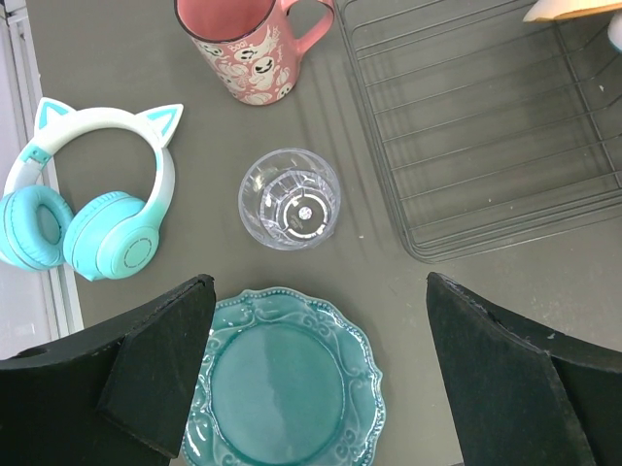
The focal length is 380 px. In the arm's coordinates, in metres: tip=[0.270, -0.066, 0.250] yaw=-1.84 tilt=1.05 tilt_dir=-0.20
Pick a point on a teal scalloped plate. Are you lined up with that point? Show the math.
Teal scalloped plate: at (288, 395)
Where the gripper would land, going straight down: (350, 294)
Gap right in the image ≈ -0.060 m
Gap up in the image ≈ -0.097 m
Image right, in the arm's axes = (cos(yaw), sin(yaw)) = (cos(-1.84), sin(-1.84)) = (-0.266, -0.964)
Image up, in the arm's axes = (-sin(yaw), cos(yaw)) = (0.964, -0.266)
Move = gap right × image right + gap up × image up = -0.060 × (-0.266, -0.964) + (-0.097) × (0.964, -0.266) = (-0.078, 0.084) m
Target = tip + move = (0.270, -0.066) + (-0.078, 0.084) = (0.192, 0.018) m
Length of the move = √((-0.078)² + 0.084²) = 0.115 m
Lined up (within 0.02 m)? 0.115 ≥ 0.02, so no
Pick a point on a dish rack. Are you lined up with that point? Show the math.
Dish rack: at (491, 111)
Where the gripper would land, going straight down: (350, 294)
Gap right in the image ≈ 0.145 m
Gap up in the image ≈ 0.182 m
Image right, in the arm's axes = (cos(yaw), sin(yaw)) = (cos(-1.84), sin(-1.84)) = (-0.266, -0.964)
Image up, in the arm's axes = (-sin(yaw), cos(yaw)) = (0.964, -0.266)
Move = gap right × image right + gap up × image up = 0.145 × (-0.266, -0.964) + 0.182 × (0.964, -0.266) = (0.137, -0.188) m
Target = tip + move = (0.270, -0.066) + (0.137, -0.188) = (0.407, -0.254) m
Length of the move = √(0.137² + (-0.188)²) = 0.233 m
Lined up (within 0.02 m)? 0.233 ≥ 0.02, so no
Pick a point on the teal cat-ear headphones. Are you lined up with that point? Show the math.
Teal cat-ear headphones: at (109, 242)
Where the gripper would land, going straight down: (350, 294)
Gap right in the image ≈ -0.215 m
Gap up in the image ≈ 0.045 m
Image right, in the arm's axes = (cos(yaw), sin(yaw)) = (cos(-1.84), sin(-1.84)) = (-0.266, -0.964)
Image up, in the arm's axes = (-sin(yaw), cos(yaw)) = (0.964, -0.266)
Move = gap right × image right + gap up × image up = -0.215 × (-0.266, -0.964) + 0.045 × (0.964, -0.266) = (0.101, 0.195) m
Target = tip + move = (0.270, -0.066) + (0.101, 0.195) = (0.371, 0.129) m
Length of the move = √(0.101² + 0.195²) = 0.220 m
Lined up (within 0.02 m)? 0.220 ≥ 0.02, so no
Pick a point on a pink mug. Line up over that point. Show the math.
Pink mug: at (245, 39)
Where the gripper would land, going straight down: (350, 294)
Gap right in the image ≈ -0.074 m
Gap up in the image ≈ 0.198 m
Image right, in the arm's axes = (cos(yaw), sin(yaw)) = (cos(-1.84), sin(-1.84)) = (-0.266, -0.964)
Image up, in the arm's axes = (-sin(yaw), cos(yaw)) = (0.964, -0.266)
Move = gap right × image right + gap up × image up = -0.074 × (-0.266, -0.964) + 0.198 × (0.964, -0.266) = (0.211, 0.019) m
Target = tip + move = (0.270, -0.066) + (0.211, 0.019) = (0.481, -0.047) m
Length of the move = √(0.211² + 0.019²) = 0.212 m
Lined up before the move (within 0.02 m)? 0.212 ≥ 0.02, so no
